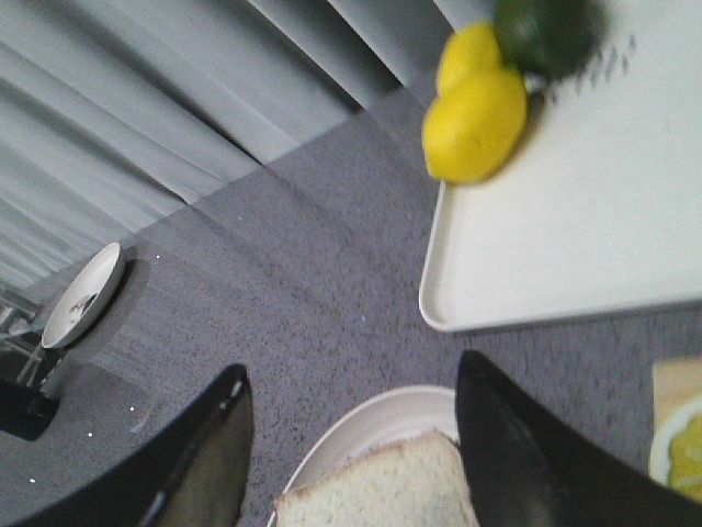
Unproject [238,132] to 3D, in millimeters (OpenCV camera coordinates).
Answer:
(-151, -165, 751)

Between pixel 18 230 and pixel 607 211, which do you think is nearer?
pixel 607 211

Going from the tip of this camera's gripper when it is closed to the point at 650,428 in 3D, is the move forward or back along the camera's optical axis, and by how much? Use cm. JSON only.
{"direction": "forward", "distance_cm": 13.2}

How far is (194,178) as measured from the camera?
2.802 feet

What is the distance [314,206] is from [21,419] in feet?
1.76

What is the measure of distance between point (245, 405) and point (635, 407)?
226 millimetres

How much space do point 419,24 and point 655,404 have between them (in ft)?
1.53

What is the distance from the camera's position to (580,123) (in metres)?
0.38

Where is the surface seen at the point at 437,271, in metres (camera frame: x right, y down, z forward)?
(0.065, 0.015, 0.393)

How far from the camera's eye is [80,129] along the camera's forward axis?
0.84 m

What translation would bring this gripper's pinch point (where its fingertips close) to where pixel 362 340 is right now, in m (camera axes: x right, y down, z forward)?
(0.009, 0.038, 0.303)

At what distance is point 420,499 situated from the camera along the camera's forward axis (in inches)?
9.71

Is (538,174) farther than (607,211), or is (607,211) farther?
(538,174)

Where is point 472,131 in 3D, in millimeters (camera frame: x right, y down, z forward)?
(88, -85, 384)

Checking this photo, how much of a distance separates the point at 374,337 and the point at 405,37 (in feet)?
1.15

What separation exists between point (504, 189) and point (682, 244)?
0.14m

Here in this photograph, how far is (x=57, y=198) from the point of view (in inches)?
41.85

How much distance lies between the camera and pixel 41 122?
854 mm

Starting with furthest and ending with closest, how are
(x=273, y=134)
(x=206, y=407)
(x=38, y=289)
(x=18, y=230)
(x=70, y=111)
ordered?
1. (x=38, y=289)
2. (x=18, y=230)
3. (x=70, y=111)
4. (x=273, y=134)
5. (x=206, y=407)

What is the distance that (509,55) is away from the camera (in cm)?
40.7

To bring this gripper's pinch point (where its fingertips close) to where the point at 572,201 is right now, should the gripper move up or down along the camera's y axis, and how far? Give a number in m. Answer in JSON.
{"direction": "up", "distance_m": 0.064}

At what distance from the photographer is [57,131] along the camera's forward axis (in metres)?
0.86

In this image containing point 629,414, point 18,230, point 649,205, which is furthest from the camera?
point 18,230

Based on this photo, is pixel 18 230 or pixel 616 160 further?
pixel 18 230

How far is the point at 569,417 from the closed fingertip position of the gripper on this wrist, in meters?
0.20

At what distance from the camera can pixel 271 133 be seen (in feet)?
2.39

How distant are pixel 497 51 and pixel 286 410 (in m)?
0.33
